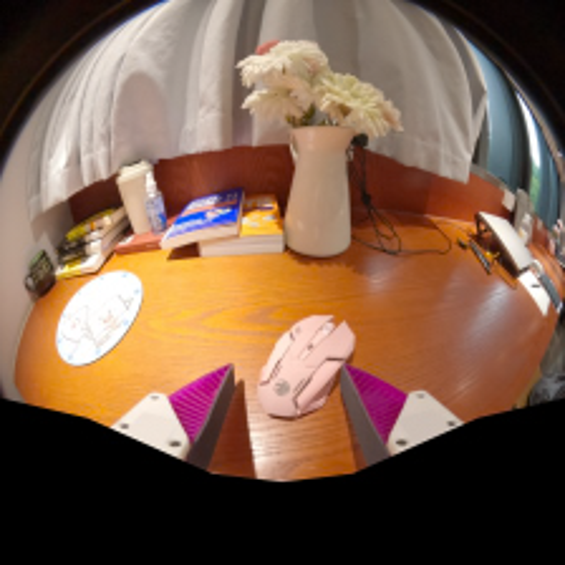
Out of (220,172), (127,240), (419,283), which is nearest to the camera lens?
(419,283)

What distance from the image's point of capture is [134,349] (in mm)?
223

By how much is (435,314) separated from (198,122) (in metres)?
0.50

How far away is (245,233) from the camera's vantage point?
1.193 feet

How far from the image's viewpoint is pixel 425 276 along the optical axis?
1.107 feet

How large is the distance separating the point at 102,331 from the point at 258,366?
0.796 feet

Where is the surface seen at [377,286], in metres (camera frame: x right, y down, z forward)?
(0.143, 0.007, 0.316)

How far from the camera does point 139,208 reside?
380 millimetres

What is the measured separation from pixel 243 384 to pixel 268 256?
23.0 cm

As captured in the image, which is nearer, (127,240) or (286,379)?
(286,379)

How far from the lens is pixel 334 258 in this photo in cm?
37.3

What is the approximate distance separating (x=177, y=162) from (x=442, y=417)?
60.7 cm

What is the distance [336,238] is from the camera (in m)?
0.35

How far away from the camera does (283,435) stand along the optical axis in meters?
0.16

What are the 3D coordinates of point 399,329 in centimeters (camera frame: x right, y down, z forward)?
(15.0, 6.1, 25.2)

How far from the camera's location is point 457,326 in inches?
9.60

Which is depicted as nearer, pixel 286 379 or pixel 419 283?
pixel 286 379

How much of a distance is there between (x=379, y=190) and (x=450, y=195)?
0.30 m

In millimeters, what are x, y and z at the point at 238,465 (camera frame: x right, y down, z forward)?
(-38, 158, 136)

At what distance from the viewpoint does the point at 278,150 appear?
0.45 m

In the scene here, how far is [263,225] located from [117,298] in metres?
0.29

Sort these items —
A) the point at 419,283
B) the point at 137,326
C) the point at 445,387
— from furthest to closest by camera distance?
the point at 419,283
the point at 137,326
the point at 445,387
